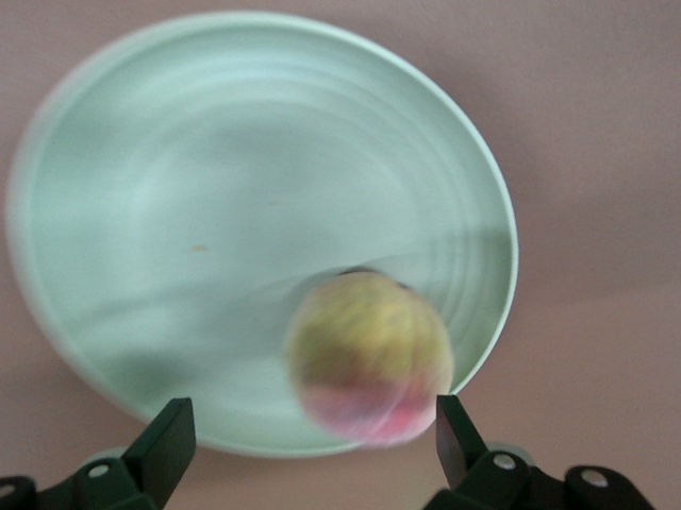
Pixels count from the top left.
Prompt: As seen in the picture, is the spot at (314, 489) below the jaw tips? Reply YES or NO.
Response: YES.

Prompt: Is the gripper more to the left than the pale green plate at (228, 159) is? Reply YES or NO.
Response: NO

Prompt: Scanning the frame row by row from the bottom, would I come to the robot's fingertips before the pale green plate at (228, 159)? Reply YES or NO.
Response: YES.

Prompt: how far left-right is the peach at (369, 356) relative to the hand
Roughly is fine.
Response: Best guess: 2cm right.

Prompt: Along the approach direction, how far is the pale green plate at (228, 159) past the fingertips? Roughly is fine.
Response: It's 4cm.

